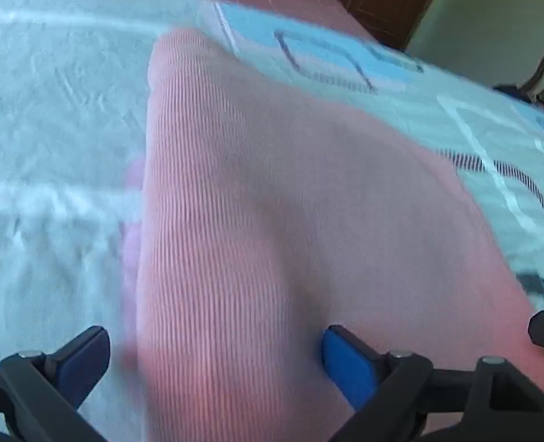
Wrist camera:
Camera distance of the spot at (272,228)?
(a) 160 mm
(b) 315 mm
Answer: a
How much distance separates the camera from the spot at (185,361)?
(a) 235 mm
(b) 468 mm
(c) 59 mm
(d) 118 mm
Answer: d
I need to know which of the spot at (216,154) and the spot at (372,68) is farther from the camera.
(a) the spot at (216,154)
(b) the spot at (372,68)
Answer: b
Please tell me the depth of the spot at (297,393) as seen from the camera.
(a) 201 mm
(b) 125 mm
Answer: b
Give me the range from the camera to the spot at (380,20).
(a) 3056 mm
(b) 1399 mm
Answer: a
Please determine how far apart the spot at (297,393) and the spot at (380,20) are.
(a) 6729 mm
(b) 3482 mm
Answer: b
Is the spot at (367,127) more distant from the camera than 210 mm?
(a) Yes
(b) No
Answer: a
